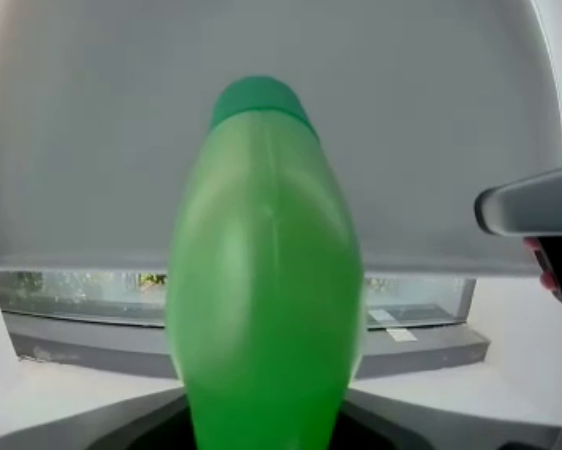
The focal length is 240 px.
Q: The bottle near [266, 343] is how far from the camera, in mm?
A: Estimated at 47 millimeters.
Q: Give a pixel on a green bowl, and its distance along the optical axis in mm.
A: This photo doesn't show any green bowl.
